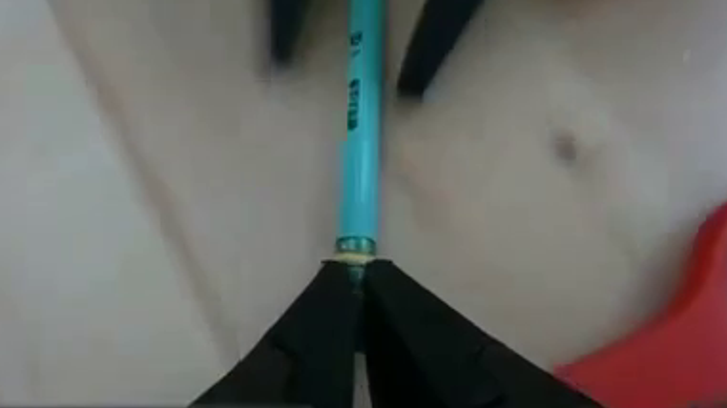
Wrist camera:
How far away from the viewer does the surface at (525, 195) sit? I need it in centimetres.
It's roughly 12.1 cm from the lens.
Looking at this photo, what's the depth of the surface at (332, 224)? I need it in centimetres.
It's 11.8 cm away.
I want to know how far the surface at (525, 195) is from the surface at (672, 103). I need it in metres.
~0.036 m
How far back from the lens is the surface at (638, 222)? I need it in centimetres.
Its depth is about 12.1 cm.
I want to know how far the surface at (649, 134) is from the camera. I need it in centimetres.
It's 12.6 cm away.
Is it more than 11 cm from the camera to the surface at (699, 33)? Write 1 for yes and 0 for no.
1
